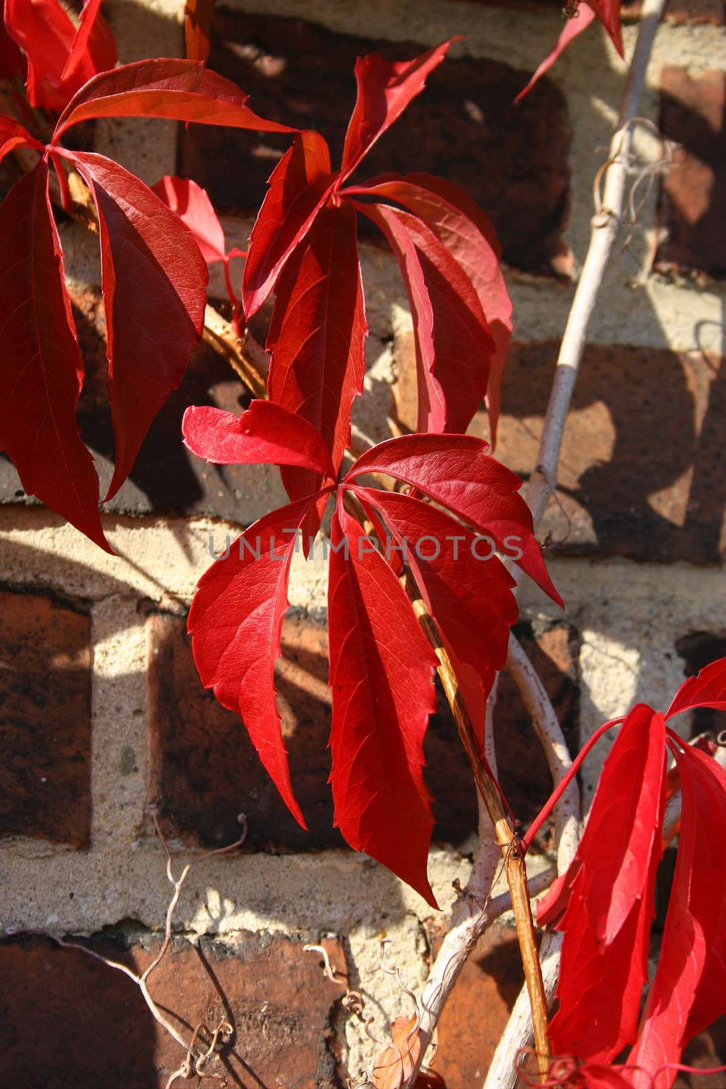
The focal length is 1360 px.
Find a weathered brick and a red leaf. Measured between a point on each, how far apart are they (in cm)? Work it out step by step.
Weathered brick: at (239, 776), depth ≈ 35.3 cm
Red leaf: at (380, 710), depth ≈ 29.2 cm
Offset across the image ≈ 4.3 cm
Depth offset = 35.3 - 29.2 = 6.1 cm
Distance = √(offset across the image² + depth offset²) = √(4.3² + 6.1²) = 7.5 cm
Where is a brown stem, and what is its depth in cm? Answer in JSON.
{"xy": [500, 827], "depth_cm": 30.5}
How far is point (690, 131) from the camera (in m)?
0.40
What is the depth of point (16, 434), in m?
0.30
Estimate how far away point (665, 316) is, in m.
0.40
